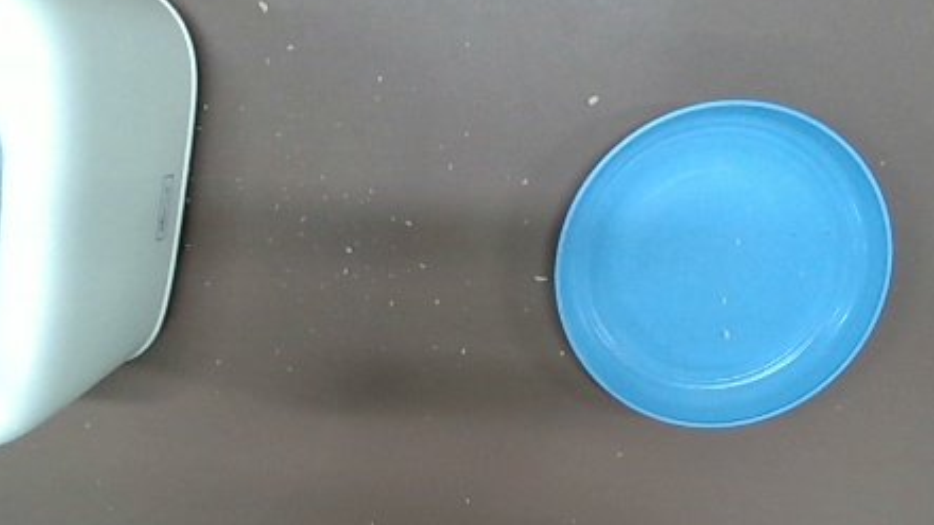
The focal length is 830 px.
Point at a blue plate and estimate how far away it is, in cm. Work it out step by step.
Pixel: (724, 243)
Opposite edges: (557, 264), (890, 264)
Apparent span = 890 - 557 = 333 px
Physical span ≈ 19.8 cm
Distance = focal length · physical span / apparent span = 830 · 19.8 / 333 = 49.4 cm
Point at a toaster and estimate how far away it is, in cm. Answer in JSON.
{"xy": [28, 71], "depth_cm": 32.4}
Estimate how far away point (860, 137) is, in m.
0.485
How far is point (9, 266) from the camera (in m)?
0.346
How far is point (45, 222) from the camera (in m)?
0.345
